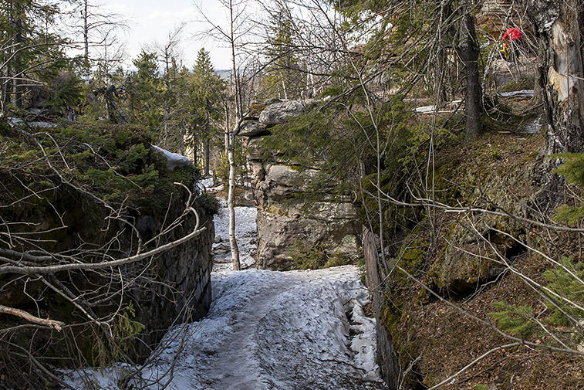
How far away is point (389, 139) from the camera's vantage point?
742 centimetres

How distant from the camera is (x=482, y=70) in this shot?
8270mm

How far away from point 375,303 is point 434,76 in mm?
3619

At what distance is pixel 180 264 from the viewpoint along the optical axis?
940 cm

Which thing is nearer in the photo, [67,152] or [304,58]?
[67,152]

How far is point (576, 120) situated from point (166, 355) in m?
6.30

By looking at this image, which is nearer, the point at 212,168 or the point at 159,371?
the point at 159,371

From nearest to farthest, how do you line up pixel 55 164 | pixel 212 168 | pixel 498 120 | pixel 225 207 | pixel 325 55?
1. pixel 55 164
2. pixel 498 120
3. pixel 325 55
4. pixel 225 207
5. pixel 212 168

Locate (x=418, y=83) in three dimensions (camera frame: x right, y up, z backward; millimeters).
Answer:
(1936, 1759, -7726)

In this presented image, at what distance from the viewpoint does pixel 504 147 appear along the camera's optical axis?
6.98 metres

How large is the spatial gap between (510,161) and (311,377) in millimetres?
4271

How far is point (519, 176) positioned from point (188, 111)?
25640 millimetres

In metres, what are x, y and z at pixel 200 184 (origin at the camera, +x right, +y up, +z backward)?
(-2.54, 0.29, -13.08)

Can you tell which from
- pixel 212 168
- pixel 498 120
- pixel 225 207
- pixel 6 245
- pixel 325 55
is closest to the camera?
pixel 6 245

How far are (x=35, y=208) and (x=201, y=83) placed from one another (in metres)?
27.5

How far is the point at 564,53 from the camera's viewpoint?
5.21 meters

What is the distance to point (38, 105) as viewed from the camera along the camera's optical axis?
806 cm

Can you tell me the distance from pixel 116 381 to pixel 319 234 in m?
12.1

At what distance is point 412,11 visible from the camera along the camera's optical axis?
20.5ft

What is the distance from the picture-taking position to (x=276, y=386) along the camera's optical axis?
22.7 feet

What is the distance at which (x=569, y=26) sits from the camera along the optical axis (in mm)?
5140

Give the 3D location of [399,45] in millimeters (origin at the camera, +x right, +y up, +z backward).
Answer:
(1678, 2393, -7861)

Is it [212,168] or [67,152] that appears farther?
[212,168]
